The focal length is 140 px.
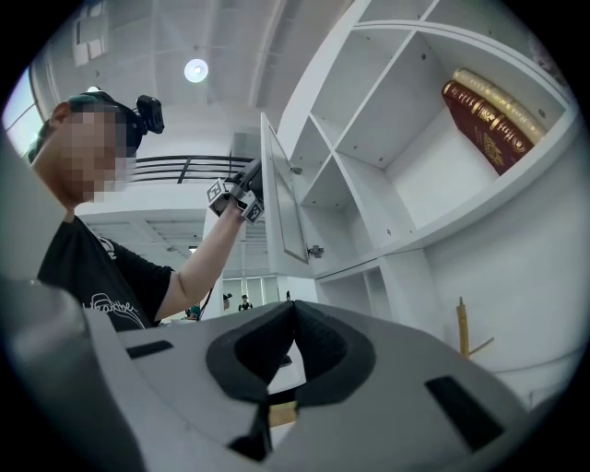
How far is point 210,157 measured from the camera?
2.243 meters

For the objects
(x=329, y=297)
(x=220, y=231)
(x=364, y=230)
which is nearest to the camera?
(x=220, y=231)

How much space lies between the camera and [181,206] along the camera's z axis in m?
1.528

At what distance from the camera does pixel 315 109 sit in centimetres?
47.2

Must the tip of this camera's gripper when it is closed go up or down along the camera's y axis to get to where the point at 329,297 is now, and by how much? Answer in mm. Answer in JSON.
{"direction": "down", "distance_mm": 163}

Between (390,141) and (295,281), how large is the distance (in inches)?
50.94

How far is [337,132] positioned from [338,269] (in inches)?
19.67

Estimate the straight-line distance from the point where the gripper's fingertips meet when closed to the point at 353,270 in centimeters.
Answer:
25.8

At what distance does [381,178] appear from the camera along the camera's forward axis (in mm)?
393

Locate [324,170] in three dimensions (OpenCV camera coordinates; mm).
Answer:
(99, -210, 429)

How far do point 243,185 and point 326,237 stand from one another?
0.373 meters

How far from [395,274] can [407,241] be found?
0.244 ft

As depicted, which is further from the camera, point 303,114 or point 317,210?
point 303,114

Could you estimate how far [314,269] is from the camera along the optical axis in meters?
0.481

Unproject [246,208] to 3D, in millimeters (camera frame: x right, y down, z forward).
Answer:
(-115, -60, 321)

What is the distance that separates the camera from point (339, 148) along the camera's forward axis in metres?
0.354

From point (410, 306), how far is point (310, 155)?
77.2 centimetres

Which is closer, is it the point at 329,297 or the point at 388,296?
the point at 388,296

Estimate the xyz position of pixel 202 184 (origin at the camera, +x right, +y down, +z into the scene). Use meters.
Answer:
(-1.353, -0.718, 1.762)

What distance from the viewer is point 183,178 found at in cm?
187.8

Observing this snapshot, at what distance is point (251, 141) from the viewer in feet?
10.774

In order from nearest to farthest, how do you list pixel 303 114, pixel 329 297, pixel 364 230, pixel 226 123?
pixel 329 297 < pixel 364 230 < pixel 303 114 < pixel 226 123

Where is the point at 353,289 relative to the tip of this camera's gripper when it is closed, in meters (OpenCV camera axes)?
(0.230, 0.156, 0.377)

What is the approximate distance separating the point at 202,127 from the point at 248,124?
3.953ft

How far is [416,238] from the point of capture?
181 millimetres

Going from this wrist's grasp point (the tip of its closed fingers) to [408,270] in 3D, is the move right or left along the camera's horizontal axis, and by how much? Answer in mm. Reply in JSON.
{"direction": "right", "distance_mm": 257}

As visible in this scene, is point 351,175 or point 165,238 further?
point 165,238
